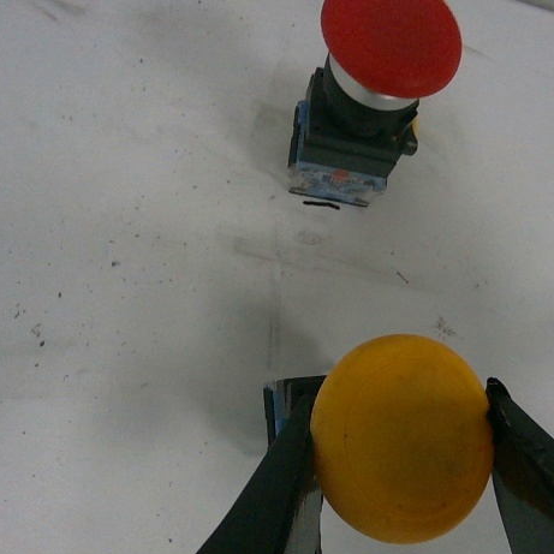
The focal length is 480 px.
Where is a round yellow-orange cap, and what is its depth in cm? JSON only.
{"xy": [399, 427], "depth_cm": 8.7}
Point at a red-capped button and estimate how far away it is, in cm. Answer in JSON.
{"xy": [399, 47], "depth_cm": 12.0}
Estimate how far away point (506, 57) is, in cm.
23.1
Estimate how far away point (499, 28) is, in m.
0.235
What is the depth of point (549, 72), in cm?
23.6
